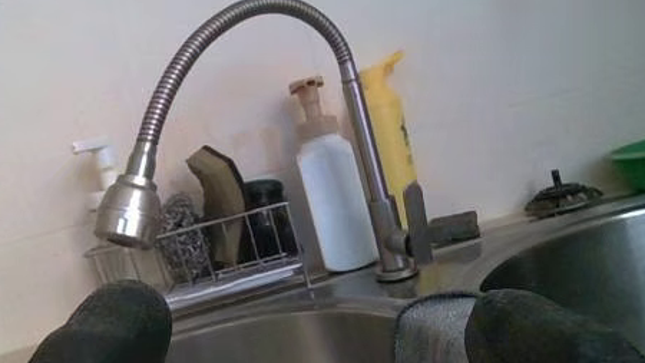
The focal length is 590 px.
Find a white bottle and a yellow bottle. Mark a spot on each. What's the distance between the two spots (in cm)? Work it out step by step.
White bottle: pixel (328, 170), depth: about 56.8 cm
Yellow bottle: pixel (386, 108), depth: about 57.8 cm
Difference in the image plane: about 8.5 cm
Depth difference = 57.8 - 56.8 = 1.0 cm
Straight-line distance = sqrt(difference in the image plane^2 + depth difference^2) = sqrt(8.5^2 + 1.0^2) = 8.6 cm
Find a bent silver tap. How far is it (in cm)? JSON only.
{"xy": [128, 220], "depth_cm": 36.2}
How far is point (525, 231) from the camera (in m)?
0.577
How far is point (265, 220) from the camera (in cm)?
56.9
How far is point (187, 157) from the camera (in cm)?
61.6
